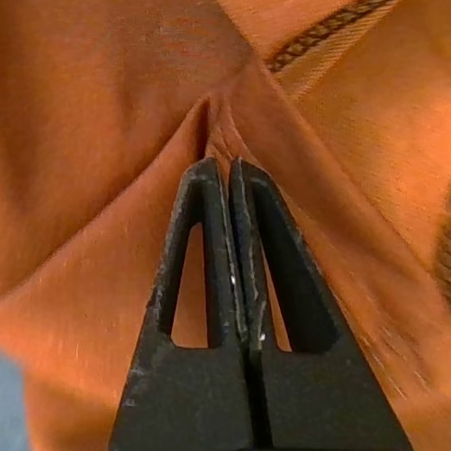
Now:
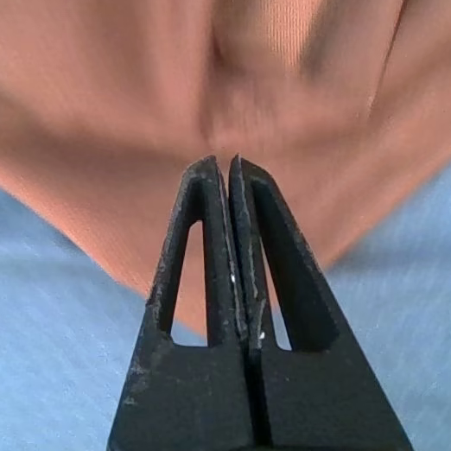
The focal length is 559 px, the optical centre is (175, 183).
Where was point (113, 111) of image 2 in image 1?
hidden
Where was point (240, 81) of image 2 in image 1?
hidden
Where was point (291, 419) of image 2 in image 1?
on the gripper
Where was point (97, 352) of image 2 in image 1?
out of view
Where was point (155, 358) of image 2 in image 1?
on the gripper
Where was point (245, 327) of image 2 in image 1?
on the gripper
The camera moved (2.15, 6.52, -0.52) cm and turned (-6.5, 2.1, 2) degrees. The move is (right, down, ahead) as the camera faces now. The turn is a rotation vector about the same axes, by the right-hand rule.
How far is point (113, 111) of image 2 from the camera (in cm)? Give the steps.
Same point in image 1: hidden, so can't triangulate
Estimated depth ≈ 15.9 cm
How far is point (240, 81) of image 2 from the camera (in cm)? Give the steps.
Same point in image 1: hidden, so can't triangulate
Estimated depth ≈ 15.7 cm
